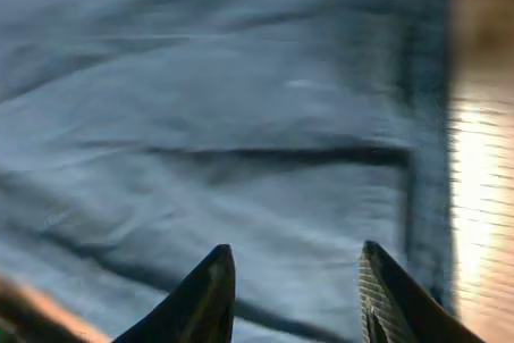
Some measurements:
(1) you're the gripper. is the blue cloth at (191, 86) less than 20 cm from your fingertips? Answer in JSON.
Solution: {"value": true}
